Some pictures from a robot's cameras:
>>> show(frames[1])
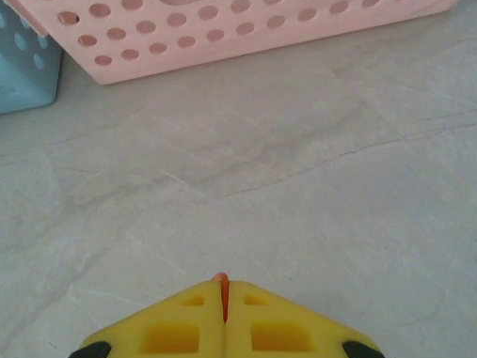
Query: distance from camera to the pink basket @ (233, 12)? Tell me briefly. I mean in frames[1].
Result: 16.0 cm, roughly.
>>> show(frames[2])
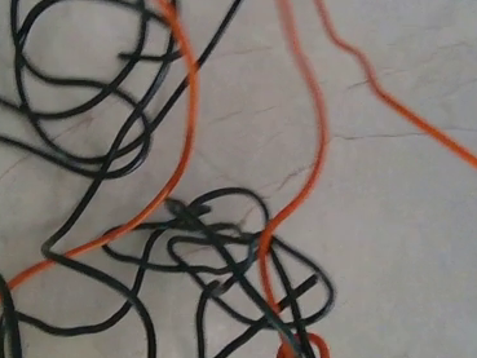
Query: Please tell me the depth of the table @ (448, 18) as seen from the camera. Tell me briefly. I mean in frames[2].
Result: Roughly 20.6 cm.
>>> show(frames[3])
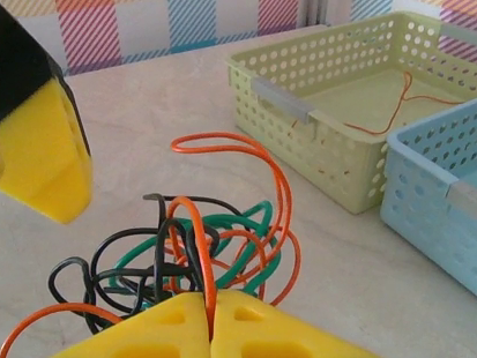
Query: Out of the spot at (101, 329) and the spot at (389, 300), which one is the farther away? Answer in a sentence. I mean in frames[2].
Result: The farther one is the spot at (389, 300).
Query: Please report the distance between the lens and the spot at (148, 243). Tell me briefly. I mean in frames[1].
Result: 16.9 cm or so.
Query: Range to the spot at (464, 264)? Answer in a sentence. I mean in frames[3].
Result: Its depth is about 33.1 cm.
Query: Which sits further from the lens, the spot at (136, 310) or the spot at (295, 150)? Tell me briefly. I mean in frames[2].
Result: the spot at (295, 150)
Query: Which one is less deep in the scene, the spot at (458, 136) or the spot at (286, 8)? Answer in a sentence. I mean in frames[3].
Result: The spot at (458, 136) is in front.
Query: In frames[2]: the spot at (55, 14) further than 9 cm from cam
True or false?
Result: True.
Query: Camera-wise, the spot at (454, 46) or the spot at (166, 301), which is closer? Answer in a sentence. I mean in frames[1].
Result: The spot at (166, 301) is in front.
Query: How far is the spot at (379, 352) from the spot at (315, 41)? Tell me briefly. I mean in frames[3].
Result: Around 36.3 cm, point to point.
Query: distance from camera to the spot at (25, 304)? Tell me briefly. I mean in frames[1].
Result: 16.8 cm.
